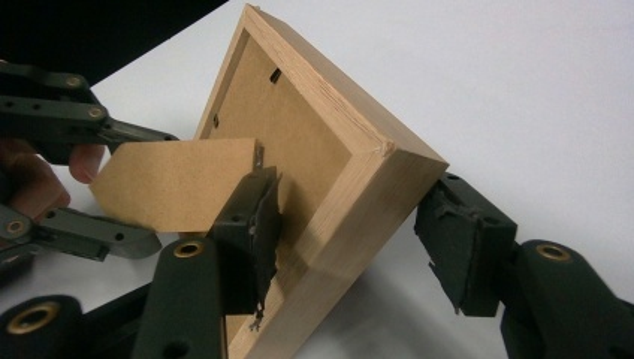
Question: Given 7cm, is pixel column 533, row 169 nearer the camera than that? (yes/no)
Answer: No

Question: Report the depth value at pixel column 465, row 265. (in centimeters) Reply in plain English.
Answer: The depth of pixel column 465, row 265 is 7.1cm.

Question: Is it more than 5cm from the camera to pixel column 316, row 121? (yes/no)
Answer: Yes

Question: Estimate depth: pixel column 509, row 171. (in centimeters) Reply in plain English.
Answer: In camera coordinates, pixel column 509, row 171 has a depth of 16.3cm.

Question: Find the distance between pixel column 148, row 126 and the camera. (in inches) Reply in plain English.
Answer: The distance from the camera to pixel column 148, row 126 is 11.9in.

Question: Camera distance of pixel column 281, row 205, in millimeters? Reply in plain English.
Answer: From the viewpoint of this photo, pixel column 281, row 205 is 97mm away.

